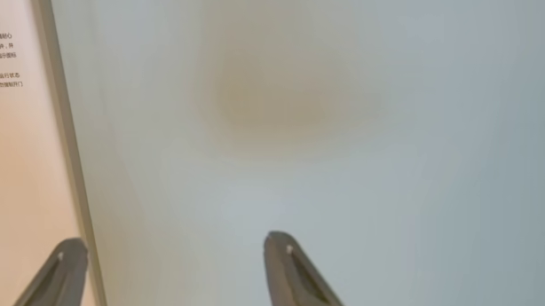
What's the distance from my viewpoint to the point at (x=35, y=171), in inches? Estimated at 12.7 inches.
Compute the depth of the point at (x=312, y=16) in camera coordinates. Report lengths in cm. Estimated at 30.1 centimeters.
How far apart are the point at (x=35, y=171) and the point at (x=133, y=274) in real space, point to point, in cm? Somewhere around 13.0 centimeters.
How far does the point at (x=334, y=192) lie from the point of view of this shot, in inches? Estimated at 14.2 inches.
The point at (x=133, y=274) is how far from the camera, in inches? Somewhere near 14.9 inches.
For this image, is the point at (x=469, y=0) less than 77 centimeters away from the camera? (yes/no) Yes.
